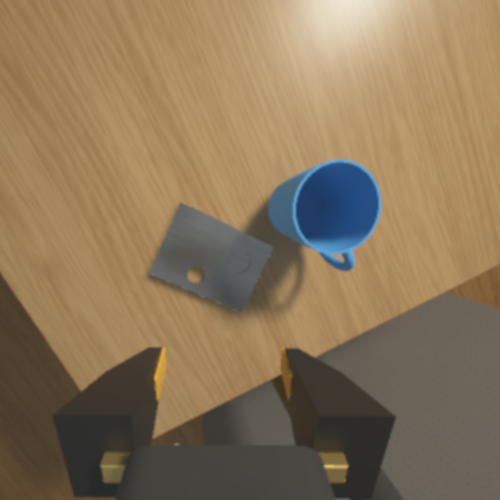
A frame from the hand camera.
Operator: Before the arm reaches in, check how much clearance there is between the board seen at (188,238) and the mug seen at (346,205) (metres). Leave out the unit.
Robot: 0.02
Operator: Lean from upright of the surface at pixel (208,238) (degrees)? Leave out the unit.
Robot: 90
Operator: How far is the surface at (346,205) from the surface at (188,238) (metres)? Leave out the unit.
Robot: 0.18
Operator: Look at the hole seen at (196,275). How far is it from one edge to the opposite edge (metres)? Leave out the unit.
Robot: 0.02
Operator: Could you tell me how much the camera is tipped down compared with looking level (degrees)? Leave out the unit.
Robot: 76
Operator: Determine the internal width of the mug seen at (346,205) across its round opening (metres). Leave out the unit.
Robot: 0.08
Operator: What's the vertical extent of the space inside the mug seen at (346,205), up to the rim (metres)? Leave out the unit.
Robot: 0.10
